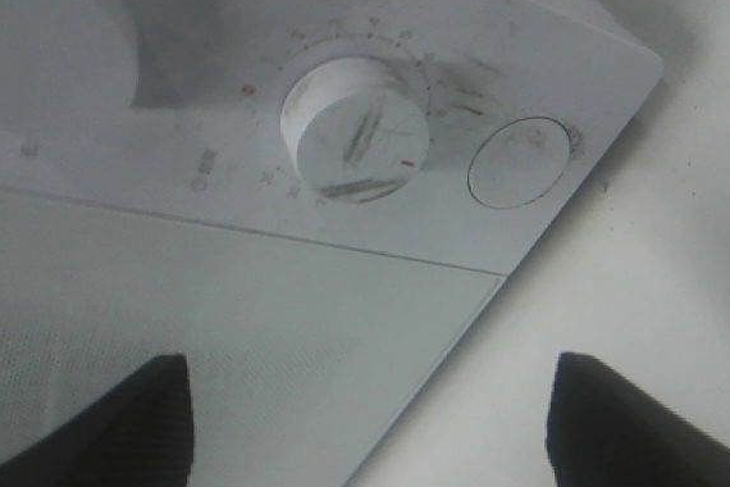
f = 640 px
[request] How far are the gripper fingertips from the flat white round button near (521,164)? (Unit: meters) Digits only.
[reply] 0.111
